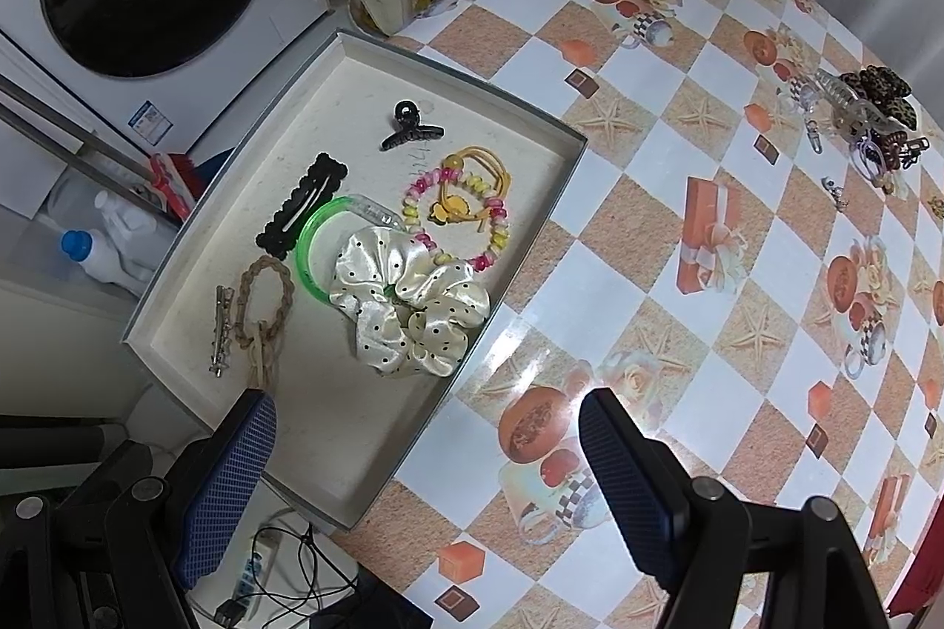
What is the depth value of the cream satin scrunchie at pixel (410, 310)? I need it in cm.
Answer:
27.3cm
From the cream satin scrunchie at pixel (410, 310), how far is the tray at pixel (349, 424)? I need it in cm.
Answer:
8.8cm
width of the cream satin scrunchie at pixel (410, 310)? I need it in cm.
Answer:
8.8cm
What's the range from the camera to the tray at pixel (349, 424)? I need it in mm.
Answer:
286mm
